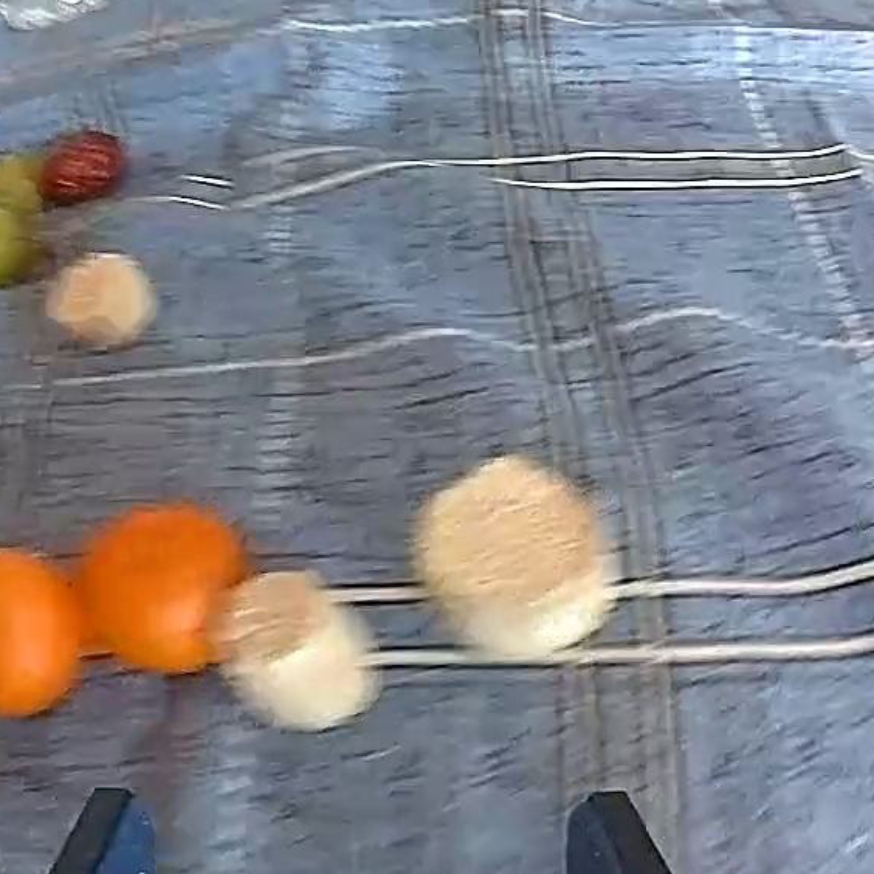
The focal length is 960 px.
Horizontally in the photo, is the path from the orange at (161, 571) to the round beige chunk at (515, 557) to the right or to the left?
Right
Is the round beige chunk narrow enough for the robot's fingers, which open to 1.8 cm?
No
